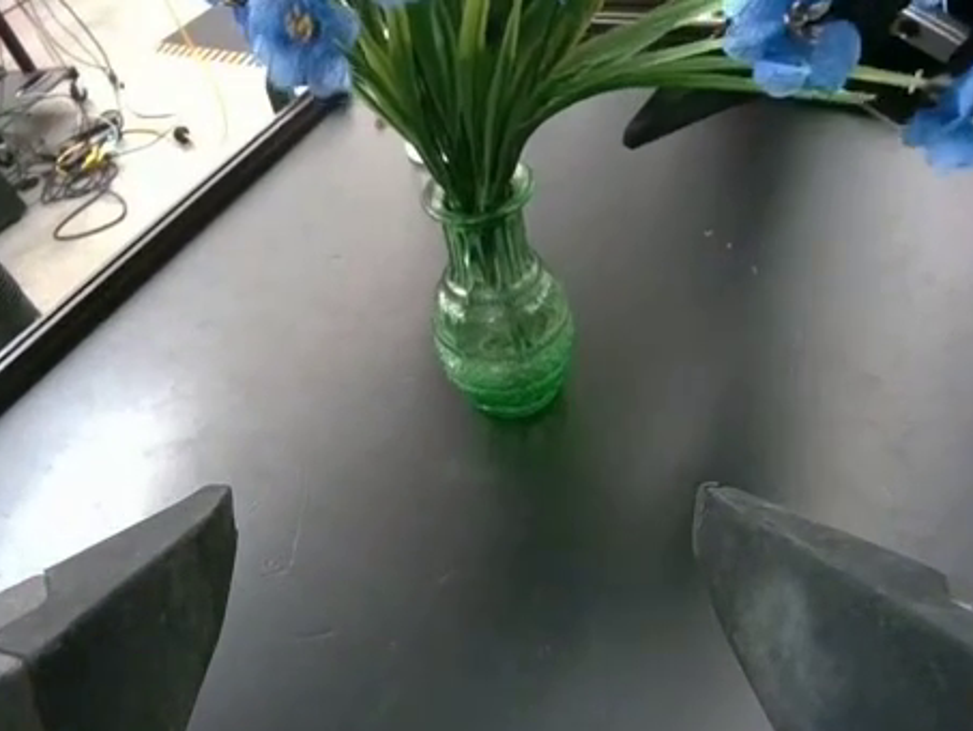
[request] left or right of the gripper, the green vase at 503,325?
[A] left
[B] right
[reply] B
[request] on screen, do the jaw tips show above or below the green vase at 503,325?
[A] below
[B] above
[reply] A
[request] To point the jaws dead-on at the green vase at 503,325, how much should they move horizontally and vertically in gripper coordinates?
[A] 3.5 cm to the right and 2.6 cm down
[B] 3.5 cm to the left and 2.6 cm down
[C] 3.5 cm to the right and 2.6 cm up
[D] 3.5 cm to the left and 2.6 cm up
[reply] A
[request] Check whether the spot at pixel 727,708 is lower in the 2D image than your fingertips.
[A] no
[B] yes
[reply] B
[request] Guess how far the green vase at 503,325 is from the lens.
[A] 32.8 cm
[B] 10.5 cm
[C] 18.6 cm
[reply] A
